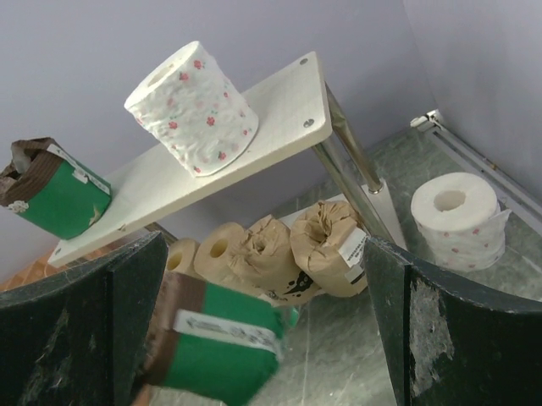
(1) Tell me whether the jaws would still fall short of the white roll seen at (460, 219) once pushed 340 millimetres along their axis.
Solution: no
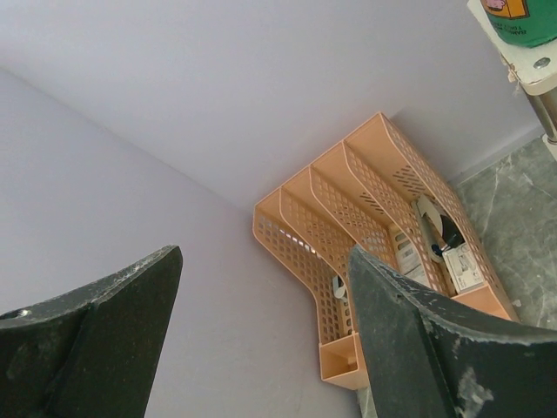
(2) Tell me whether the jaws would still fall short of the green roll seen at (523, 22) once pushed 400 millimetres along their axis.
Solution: no
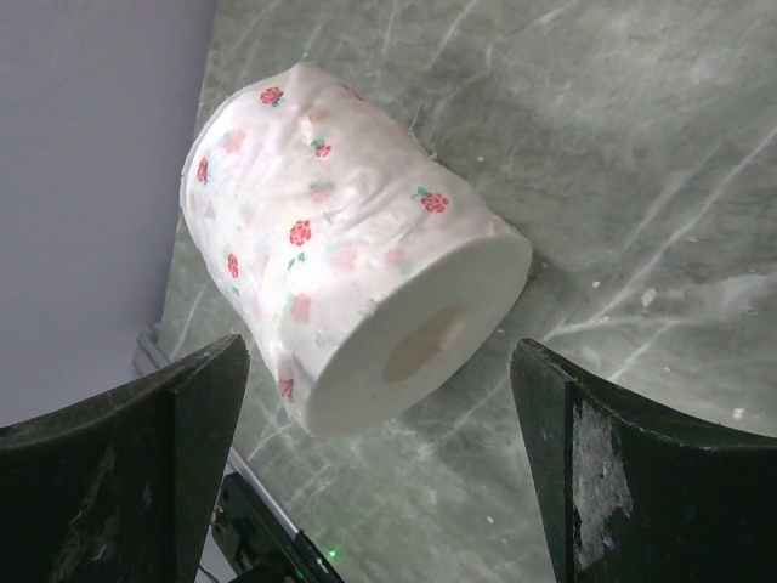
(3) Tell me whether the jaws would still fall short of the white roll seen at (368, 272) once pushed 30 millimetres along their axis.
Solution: no
